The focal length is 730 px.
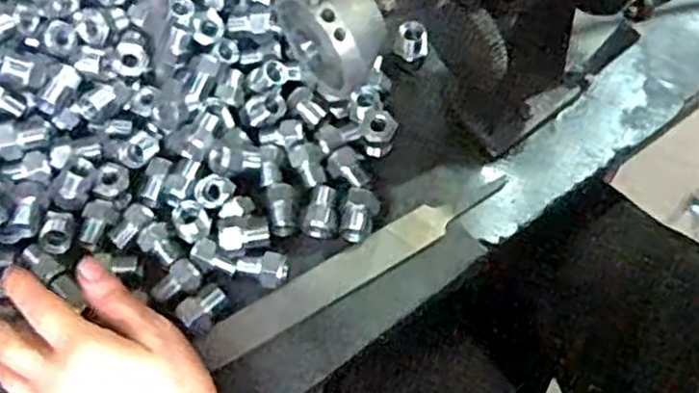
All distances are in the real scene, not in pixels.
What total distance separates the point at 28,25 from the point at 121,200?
0.411 feet

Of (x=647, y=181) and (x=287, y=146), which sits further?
(x=647, y=181)

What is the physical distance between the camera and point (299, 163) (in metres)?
0.46

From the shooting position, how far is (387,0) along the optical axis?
32.9 cm

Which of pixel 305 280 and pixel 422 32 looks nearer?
pixel 305 280

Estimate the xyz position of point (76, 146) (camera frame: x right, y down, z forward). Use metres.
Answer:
(-0.169, -0.031, 0.449)

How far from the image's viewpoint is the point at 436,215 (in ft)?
1.50

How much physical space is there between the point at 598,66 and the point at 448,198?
158 mm

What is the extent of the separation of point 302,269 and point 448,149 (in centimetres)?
12.6

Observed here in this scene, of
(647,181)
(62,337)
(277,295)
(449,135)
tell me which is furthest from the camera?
(647,181)

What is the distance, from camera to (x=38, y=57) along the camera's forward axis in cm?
45.6

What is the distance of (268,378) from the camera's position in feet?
1.41

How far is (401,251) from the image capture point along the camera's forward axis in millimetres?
448

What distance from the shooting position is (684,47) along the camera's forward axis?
20.47 inches

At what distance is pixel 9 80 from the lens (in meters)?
0.44

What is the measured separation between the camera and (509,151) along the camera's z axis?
18.93 inches

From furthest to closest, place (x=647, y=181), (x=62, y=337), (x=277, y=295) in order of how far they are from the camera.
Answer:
(x=647, y=181)
(x=277, y=295)
(x=62, y=337)

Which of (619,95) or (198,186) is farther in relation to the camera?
(619,95)

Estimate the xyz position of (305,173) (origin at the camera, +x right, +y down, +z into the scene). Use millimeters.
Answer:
(-28, -14, 459)

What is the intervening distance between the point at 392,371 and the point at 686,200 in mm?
729

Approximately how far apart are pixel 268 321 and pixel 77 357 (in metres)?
0.12

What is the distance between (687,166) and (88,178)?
98.5cm

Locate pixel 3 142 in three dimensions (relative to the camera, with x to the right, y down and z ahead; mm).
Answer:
(-206, -32, 432)
